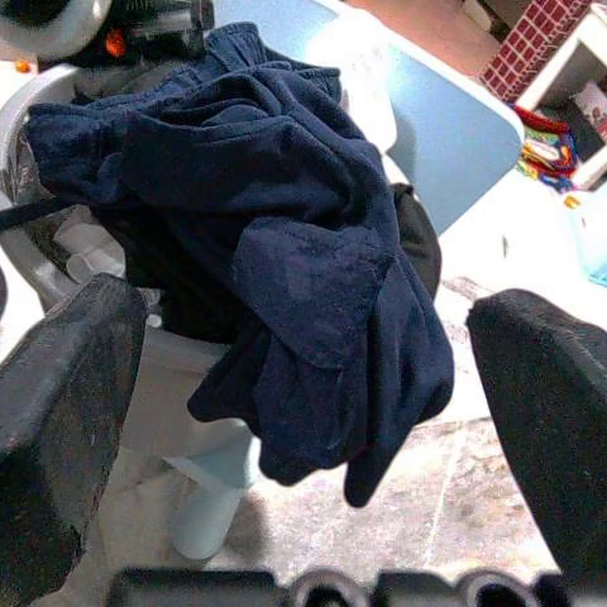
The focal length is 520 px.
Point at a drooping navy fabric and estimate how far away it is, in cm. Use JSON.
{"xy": [311, 316], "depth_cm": 22.4}
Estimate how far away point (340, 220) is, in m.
0.247
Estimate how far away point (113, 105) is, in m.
0.298
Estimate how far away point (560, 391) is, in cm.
7.5
